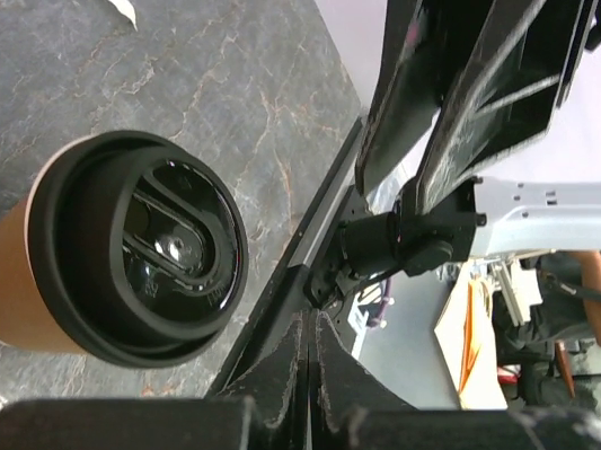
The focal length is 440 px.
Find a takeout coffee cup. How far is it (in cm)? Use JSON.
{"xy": [118, 263], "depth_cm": 13.5}
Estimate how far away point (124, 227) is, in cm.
14.2
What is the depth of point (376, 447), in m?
0.032
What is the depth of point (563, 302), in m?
1.437
